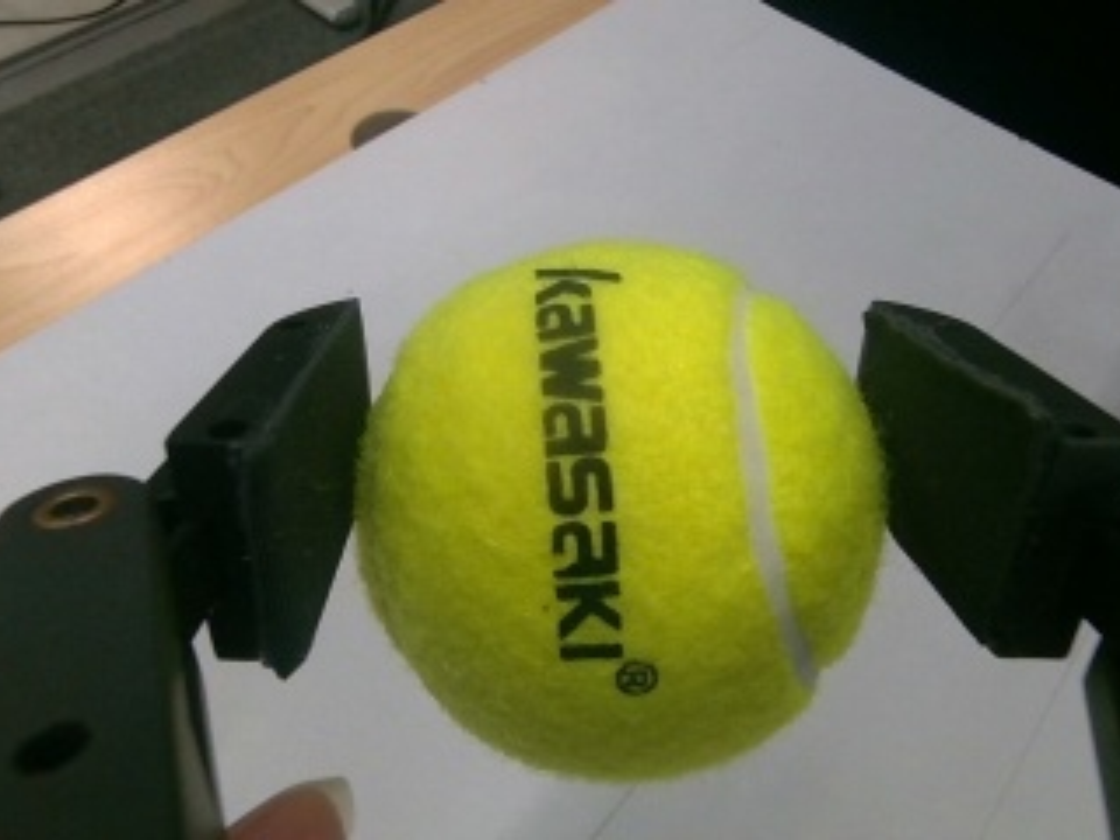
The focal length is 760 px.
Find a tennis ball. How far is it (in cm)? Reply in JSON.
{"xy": [621, 474], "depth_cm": 6.4}
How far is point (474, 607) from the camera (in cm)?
6.6
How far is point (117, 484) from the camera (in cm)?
7.5
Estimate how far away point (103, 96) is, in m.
1.457
